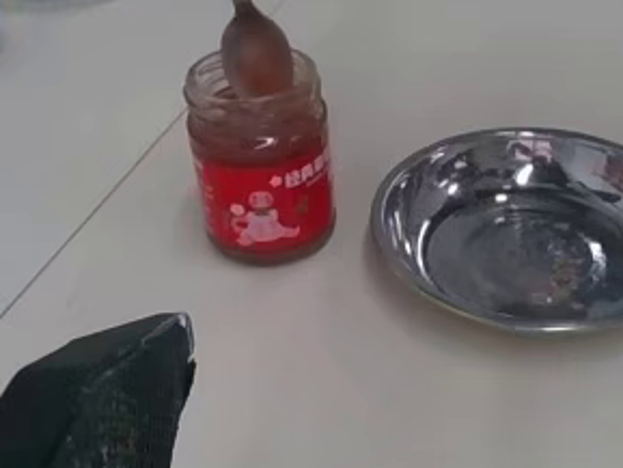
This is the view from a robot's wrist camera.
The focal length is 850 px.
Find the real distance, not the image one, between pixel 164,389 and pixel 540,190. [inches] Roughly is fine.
I get 12 inches.
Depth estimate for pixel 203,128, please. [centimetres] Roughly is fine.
33 centimetres or so.
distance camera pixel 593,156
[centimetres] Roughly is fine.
38 centimetres or so.
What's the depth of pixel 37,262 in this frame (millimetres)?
Close to 393 millimetres.
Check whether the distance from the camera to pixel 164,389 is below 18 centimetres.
Yes.
